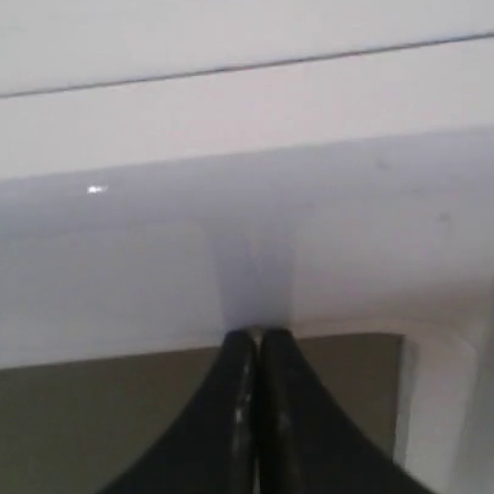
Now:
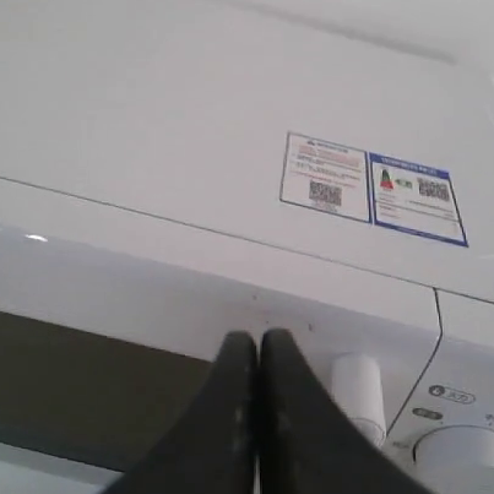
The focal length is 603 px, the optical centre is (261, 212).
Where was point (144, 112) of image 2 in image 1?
out of view
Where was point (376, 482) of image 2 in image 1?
on the gripper
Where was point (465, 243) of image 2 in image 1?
out of view
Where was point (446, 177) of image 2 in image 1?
out of view
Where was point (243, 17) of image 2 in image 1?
out of view
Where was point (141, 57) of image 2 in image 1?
out of view
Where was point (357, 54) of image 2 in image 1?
out of view
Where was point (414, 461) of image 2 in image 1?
out of view
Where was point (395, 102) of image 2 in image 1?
out of view
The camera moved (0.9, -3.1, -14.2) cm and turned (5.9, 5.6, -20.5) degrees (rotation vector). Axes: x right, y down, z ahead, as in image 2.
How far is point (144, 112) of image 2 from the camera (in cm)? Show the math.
In image 1: out of view, so can't triangulate
Depth by eye ~ 32.7 cm
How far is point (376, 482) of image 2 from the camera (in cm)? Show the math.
In image 1: it moves with the camera, so can't triangulate
Depth by eye ~ 6.9 cm
